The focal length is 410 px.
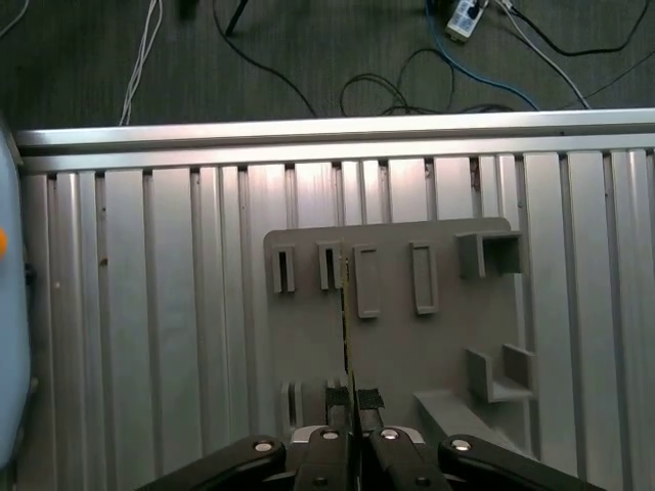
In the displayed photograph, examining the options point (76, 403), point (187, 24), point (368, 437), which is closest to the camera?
point (368, 437)

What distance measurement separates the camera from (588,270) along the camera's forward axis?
35.0 centimetres

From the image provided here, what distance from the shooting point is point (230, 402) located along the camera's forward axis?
13.20 inches

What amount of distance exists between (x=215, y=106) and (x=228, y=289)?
1.008 m

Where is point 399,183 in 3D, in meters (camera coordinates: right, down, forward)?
(0.063, -0.058, 0.346)

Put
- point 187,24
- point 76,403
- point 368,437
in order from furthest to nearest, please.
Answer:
point 187,24 → point 76,403 → point 368,437

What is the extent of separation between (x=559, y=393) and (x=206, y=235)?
330mm

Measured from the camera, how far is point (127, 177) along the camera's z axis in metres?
0.339

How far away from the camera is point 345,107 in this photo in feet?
3.972

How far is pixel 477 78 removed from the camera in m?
1.226

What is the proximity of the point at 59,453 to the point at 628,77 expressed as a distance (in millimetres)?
1647

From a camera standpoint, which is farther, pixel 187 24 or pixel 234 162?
pixel 187 24

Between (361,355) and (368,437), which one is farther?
(361,355)

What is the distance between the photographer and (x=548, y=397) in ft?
1.130

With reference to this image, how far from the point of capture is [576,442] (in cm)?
34.5

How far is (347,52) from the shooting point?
1.216 metres

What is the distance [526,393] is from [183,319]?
0.897 feet

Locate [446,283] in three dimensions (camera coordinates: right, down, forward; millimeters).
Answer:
(100, 27, 336)

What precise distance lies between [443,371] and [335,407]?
8.51 inches

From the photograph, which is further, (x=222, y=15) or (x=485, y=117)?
(x=222, y=15)

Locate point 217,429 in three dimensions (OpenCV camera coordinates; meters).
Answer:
(-0.090, 0.147, 0.334)

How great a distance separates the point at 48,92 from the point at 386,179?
129.0 cm

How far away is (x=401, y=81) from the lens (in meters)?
1.218
